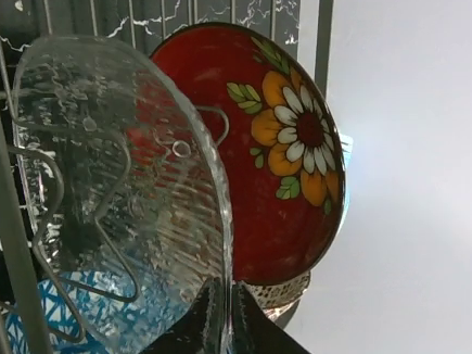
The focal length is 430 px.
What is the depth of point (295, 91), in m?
0.212
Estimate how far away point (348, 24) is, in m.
0.516
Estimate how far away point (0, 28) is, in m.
0.209
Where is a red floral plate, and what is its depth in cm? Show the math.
Position in the image: (281, 151)
Endpoints: (217, 24), (310, 268)
Span in the image = sqrt((310 - 217)**2 + (268 - 24)**2) = 261 px
Physical span ~ 13.8 cm
Distance from the camera = focal length * physical span / span in the image = 430 * 13.8 / 261 = 22.7 cm
